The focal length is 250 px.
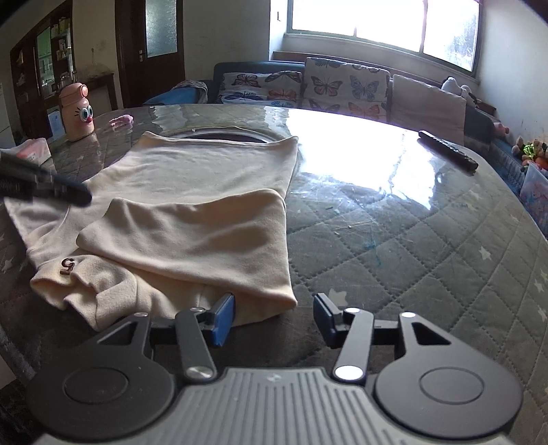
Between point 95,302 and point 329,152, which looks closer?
point 95,302

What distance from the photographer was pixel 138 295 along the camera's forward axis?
0.155 meters

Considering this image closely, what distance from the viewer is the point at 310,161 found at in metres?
0.355

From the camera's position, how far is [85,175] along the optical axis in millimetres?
328

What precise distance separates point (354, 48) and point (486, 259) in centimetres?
258.0

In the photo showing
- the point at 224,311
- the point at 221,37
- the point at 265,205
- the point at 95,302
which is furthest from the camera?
the point at 221,37

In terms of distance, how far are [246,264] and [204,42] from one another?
7.601ft

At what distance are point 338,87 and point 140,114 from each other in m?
1.406

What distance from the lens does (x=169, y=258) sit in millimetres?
195

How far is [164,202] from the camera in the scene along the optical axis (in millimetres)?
267

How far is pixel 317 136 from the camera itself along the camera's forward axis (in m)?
0.440

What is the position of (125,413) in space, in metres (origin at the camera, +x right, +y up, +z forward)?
(-0.031, -0.036, 0.036)

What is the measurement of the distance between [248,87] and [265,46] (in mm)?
458

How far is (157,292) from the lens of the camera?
16.4cm

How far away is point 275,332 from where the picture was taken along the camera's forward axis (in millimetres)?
163

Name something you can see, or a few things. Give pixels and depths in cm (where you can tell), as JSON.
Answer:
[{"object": "small brown emblem", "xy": [67, 265], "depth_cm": 17.1}, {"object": "tissue pack", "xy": [33, 151]}, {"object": "black remote", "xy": [449, 151], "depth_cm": 43.9}]

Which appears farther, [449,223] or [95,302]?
[449,223]

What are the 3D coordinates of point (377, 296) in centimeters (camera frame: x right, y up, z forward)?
(8.2, -4.7, 18.5)
